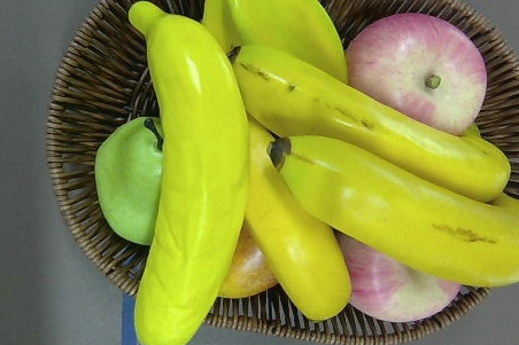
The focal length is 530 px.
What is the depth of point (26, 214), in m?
0.345
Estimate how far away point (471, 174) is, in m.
0.272
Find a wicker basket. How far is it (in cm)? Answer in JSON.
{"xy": [79, 103], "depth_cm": 31.7}
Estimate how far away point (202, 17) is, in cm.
34.0
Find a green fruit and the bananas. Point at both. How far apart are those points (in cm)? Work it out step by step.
Green fruit: at (126, 196), depth ≈ 28.2 cm
Bananas: at (194, 172), depth ≈ 24.4 cm
Difference in the image plane ≈ 4.0 cm
Depth difference = 28.2 − 24.4 = 3.8 cm
Distance = √(difference in the image plane² + depth difference²) = √(4.0² + 3.8²) = 5.5 cm
